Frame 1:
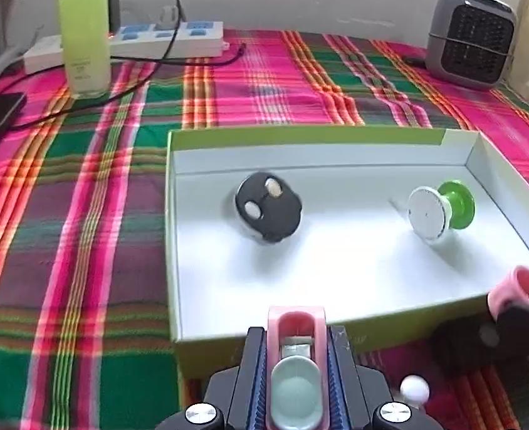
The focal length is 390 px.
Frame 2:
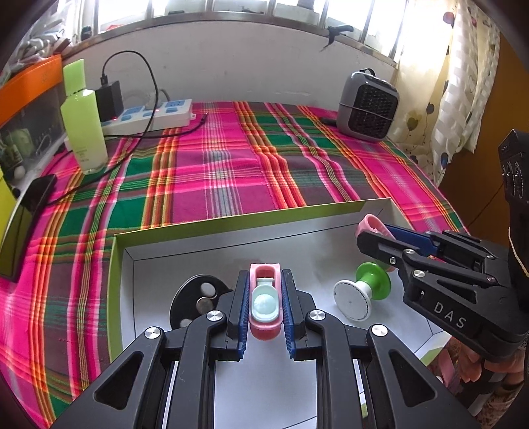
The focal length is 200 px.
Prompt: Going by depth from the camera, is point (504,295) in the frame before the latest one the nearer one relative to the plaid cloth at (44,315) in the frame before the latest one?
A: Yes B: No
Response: A

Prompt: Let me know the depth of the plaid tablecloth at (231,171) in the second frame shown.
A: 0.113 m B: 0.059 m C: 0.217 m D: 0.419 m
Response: C

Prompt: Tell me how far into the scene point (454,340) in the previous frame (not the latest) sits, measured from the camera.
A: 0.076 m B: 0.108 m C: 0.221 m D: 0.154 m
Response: D

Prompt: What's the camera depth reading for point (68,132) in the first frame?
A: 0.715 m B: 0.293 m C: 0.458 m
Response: B

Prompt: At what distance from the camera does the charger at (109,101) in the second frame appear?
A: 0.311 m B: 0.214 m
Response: B

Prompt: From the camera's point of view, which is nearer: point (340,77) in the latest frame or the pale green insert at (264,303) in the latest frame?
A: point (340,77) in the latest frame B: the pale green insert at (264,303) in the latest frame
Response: B

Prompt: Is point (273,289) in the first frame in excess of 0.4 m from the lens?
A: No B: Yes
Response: A

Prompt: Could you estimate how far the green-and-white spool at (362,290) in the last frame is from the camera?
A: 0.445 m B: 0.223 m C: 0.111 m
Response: C

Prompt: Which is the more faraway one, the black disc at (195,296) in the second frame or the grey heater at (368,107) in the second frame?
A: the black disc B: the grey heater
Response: B

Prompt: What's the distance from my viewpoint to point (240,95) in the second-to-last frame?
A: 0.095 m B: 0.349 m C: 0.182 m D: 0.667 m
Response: B

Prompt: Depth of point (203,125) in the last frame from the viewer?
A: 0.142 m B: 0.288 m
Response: B

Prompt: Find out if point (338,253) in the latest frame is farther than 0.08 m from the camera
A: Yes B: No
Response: A

